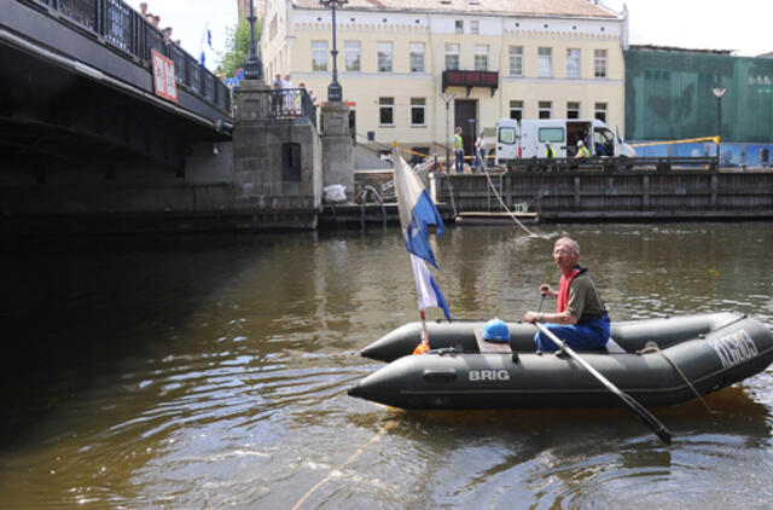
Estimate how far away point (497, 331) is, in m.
7.391
